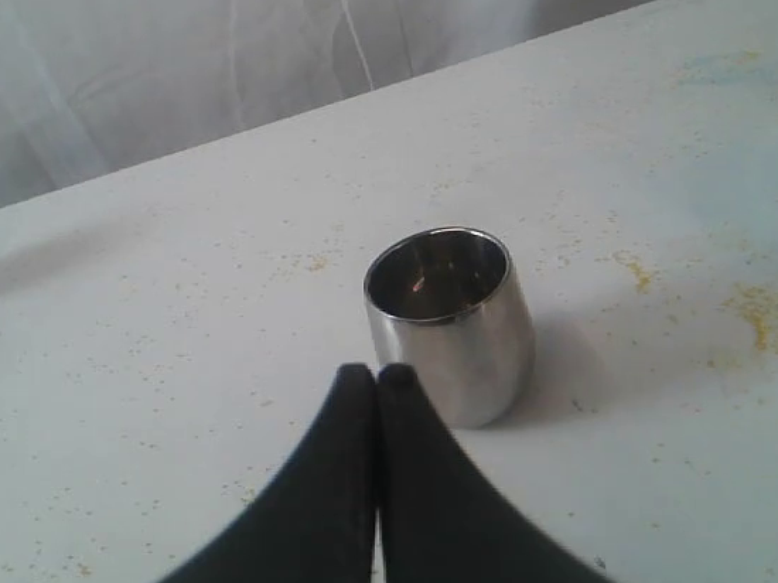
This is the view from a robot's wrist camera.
From where the picture was taken, the small steel cup is about 28.6 centimeters away.
The width of the small steel cup is 7.2 centimeters.
